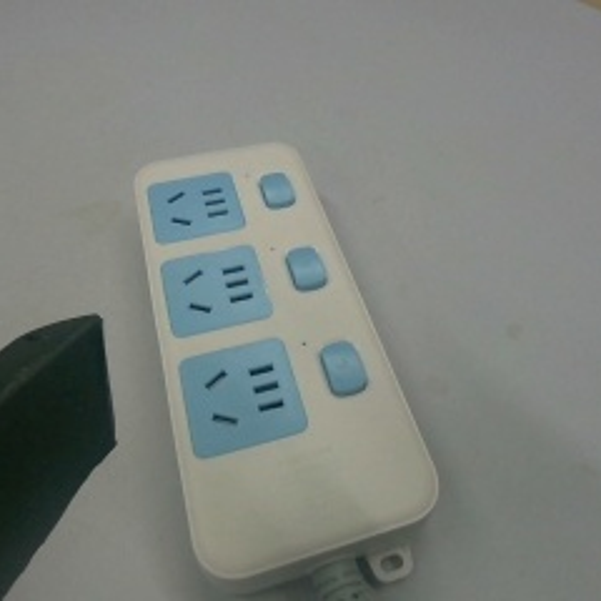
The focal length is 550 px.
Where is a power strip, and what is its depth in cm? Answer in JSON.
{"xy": [309, 472], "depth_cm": 15.3}
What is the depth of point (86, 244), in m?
0.236
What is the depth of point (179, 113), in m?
0.292
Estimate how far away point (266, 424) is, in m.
0.161
